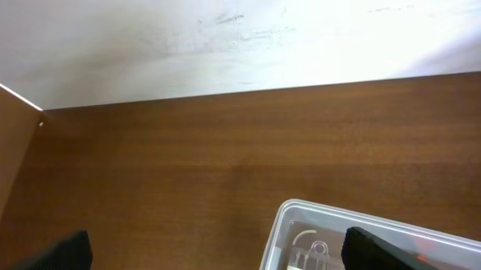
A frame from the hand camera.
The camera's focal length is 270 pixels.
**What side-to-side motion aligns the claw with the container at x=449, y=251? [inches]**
Right 11.4 inches.

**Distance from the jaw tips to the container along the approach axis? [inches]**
Around 6.8 inches.

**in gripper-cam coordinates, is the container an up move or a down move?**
Down.

